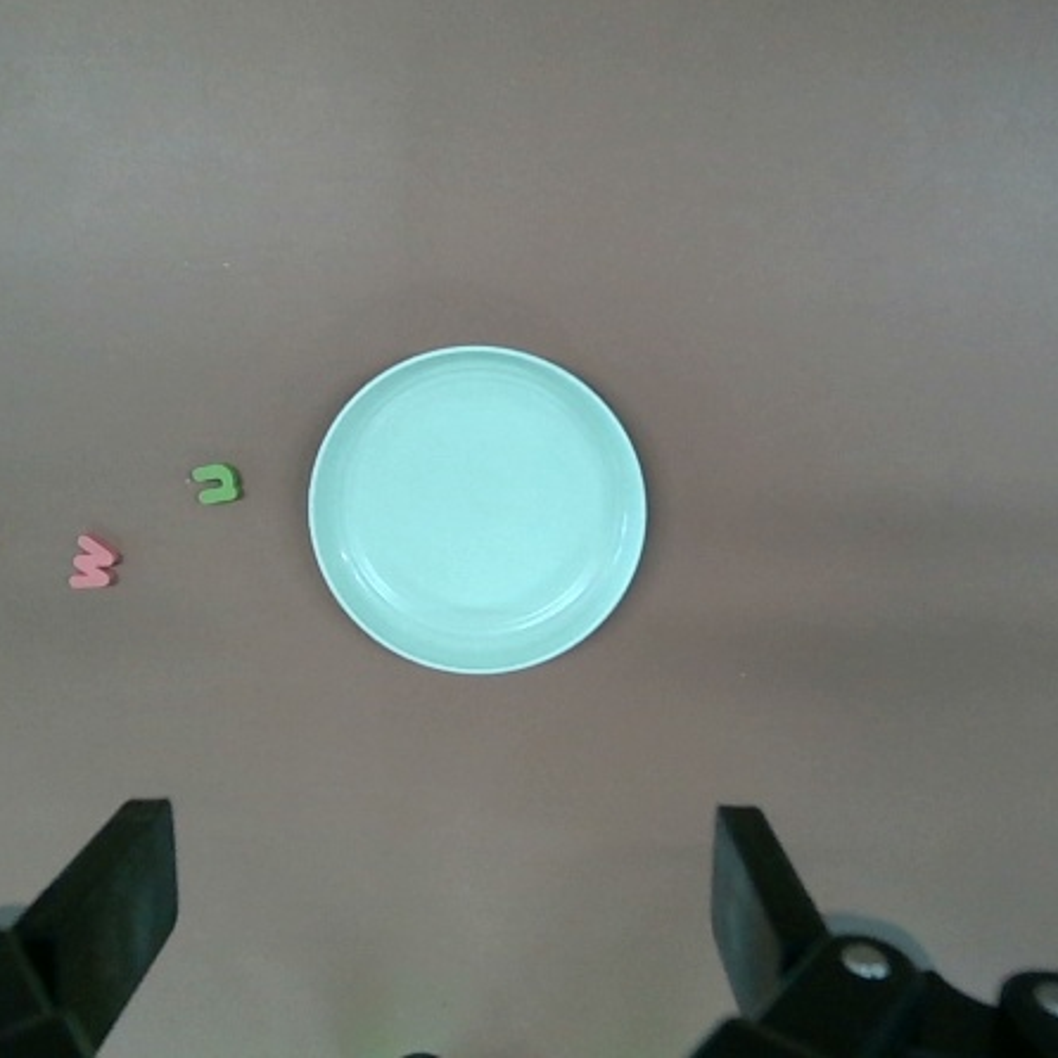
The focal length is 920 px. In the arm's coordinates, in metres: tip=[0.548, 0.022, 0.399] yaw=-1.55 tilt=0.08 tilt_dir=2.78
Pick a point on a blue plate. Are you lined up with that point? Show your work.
Blue plate: pixel (477, 487)
Spot straight below the gripper: (509, 465)
Offset right in the image ~ -0.018 m
Offset up in the image ~ -0.014 m
Image right, in the arm's axes = (cos(yaw), sin(yaw)) = (cos(-1.55), sin(-1.55)) = (0.021, -1.000)
Image up, in the arm's axes = (-sin(yaw), cos(yaw)) = (1.000, 0.021)
Move = offset right * image right + offset up * image up = -0.018 * (0.021, -1.000) + (-0.014) * (1.000, 0.021) = (-0.014, 0.018) m
Target = tip + move = (0.548, 0.022) + (-0.014, 0.018) = (0.534, 0.040) m
Length of the move = sqrt((-0.014)**2 + 0.018**2) = 0.023 m
Lined up (within 0.02 m)? 0.023 >= 0.02, so no
